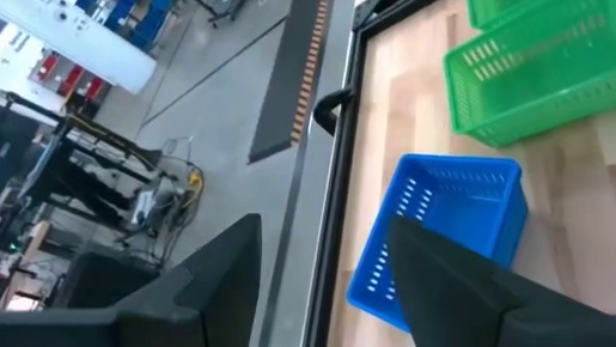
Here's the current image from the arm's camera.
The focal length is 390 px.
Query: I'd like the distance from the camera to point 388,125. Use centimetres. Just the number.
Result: 52.4
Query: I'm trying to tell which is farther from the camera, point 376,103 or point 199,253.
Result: point 376,103
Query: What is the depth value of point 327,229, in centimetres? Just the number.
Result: 50.0
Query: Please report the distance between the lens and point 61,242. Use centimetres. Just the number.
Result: 271.5
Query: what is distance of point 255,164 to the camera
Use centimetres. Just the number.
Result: 250.3
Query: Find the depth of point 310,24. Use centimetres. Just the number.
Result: 281.3
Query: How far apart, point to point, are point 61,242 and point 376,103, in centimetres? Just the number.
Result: 292.1
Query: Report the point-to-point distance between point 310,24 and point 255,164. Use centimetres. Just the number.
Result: 113.8
